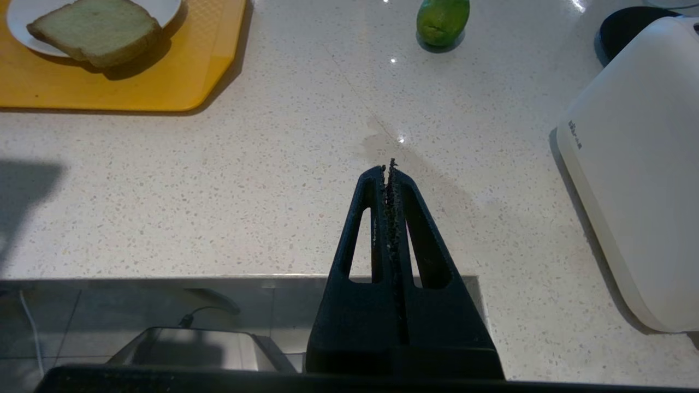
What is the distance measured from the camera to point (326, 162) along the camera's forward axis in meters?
0.375

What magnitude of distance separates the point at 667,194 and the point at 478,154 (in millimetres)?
166

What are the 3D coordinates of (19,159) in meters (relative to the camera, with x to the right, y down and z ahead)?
(-0.336, -0.038, 0.358)

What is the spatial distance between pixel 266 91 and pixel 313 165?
119 millimetres

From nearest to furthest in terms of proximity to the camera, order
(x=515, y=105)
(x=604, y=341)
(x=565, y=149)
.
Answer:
(x=604, y=341) → (x=565, y=149) → (x=515, y=105)

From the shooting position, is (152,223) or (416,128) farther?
(416,128)

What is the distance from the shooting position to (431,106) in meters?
0.423

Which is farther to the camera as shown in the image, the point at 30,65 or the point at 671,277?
the point at 30,65

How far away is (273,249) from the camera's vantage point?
32.6 cm

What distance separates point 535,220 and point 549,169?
7.0cm

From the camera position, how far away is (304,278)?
12.45 inches

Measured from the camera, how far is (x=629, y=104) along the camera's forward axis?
0.300 metres

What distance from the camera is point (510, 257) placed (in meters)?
0.341

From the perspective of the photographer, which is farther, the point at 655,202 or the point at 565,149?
the point at 565,149

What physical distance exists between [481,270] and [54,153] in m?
0.443

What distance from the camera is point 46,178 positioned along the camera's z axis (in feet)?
1.145

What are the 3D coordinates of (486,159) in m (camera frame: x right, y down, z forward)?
(0.148, -0.043, 0.393)

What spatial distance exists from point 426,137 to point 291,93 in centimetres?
16.6

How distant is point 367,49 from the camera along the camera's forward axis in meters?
0.466

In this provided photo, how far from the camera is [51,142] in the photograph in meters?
0.370

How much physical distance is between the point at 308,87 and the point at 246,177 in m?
0.141

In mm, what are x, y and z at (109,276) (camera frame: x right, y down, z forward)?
(-210, 68, 306)

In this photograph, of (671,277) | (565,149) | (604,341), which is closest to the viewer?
(671,277)
